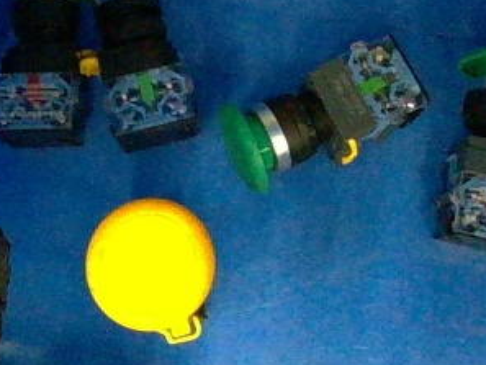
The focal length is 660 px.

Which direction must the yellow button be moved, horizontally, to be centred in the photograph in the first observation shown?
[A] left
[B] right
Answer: B
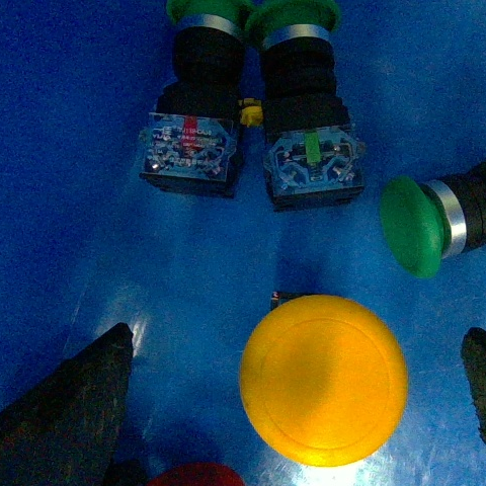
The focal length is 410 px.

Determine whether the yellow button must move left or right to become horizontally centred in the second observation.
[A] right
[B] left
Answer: B
